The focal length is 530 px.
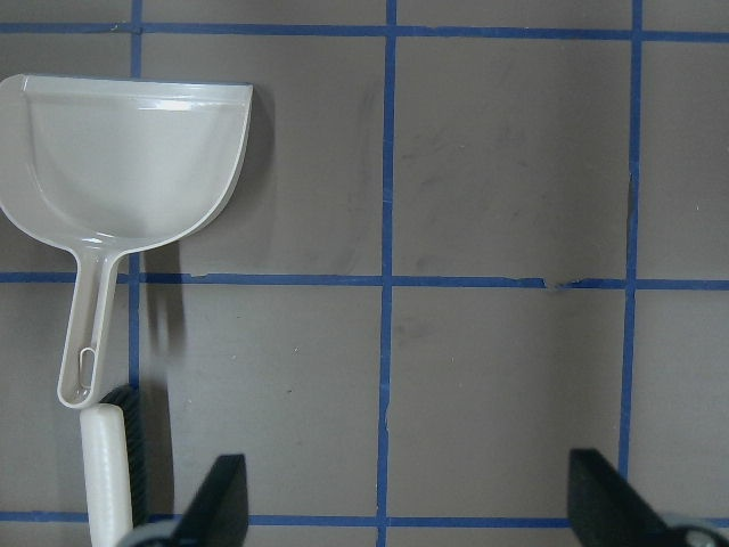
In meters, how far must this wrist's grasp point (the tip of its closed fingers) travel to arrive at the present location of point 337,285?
0.357

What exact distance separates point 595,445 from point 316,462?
10.88 inches

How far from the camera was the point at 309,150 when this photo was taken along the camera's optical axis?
505mm

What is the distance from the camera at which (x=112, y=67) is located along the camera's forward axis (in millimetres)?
500

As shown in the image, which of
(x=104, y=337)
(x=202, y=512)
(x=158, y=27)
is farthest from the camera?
(x=158, y=27)

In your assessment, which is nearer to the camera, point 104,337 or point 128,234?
point 104,337

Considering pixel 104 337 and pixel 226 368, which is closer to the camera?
pixel 104 337

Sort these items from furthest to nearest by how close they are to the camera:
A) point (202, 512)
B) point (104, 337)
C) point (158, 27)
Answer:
point (158, 27)
point (104, 337)
point (202, 512)

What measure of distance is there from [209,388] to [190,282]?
105 millimetres

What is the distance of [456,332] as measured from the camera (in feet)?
1.686

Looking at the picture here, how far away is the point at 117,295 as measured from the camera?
1.678ft

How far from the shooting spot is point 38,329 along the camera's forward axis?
51.2 centimetres

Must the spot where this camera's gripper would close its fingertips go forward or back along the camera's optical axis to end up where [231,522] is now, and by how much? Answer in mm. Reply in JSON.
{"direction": "back", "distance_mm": 30}

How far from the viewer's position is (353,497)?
0.521 meters

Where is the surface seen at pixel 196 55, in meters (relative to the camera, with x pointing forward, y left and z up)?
(0.500, 0.166, 0.204)

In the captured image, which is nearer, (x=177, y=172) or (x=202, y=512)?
(x=202, y=512)

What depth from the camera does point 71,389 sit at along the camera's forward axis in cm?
44.2

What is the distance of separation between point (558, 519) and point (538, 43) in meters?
0.465

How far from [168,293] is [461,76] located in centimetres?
35.2

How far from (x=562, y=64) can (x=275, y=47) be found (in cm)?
27.5

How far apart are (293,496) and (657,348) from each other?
38.7 centimetres

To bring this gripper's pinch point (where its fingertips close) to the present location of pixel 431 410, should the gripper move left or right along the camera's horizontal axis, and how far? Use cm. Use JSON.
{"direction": "right", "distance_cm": 4.8}

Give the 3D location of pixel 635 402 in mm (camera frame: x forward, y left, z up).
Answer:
(518, -260, -131)

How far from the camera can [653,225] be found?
0.510 meters

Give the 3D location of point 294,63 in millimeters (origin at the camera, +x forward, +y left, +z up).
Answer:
(501, 73, 197)

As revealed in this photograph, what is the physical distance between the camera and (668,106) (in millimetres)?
505

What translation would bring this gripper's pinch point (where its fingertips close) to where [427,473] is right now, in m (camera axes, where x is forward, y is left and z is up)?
(0.360, -0.045, -0.141)
